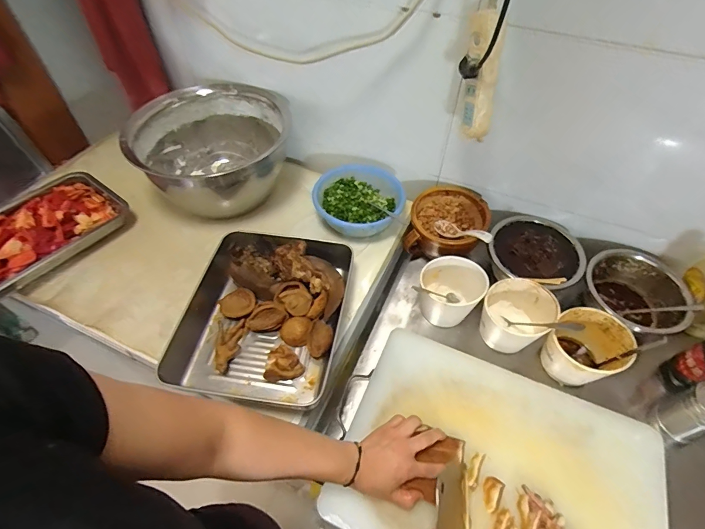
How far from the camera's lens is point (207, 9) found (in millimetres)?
759

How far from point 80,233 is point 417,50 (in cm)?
69.0

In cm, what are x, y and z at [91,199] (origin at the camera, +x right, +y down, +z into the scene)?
(-51.3, -12.8, 77.0)

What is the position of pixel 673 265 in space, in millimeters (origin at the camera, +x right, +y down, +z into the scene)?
(591, 3, 720)

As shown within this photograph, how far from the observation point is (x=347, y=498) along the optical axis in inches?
21.01

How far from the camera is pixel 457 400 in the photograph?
2.043 feet

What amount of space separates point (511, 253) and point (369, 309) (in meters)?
0.29

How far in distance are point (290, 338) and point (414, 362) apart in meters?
0.21

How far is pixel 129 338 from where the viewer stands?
636mm

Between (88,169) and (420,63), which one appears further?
(88,169)

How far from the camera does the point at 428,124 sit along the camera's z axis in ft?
2.50

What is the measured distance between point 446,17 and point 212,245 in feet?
1.83

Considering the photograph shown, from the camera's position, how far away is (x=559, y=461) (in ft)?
1.86

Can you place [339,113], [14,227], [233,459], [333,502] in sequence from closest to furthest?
[233,459], [333,502], [14,227], [339,113]

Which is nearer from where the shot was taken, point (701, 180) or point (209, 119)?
point (701, 180)

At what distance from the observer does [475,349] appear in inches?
29.25

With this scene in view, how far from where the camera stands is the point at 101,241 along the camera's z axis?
72.3 centimetres

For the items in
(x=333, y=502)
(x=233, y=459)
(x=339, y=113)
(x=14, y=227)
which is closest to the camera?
(x=233, y=459)

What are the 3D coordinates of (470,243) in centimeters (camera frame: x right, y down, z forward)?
(21.9, -3.9, 73.0)

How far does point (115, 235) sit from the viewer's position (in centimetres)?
74.0

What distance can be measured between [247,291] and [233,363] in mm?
121

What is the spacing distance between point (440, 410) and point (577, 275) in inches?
13.75

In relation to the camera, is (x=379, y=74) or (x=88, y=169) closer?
(x=379, y=74)
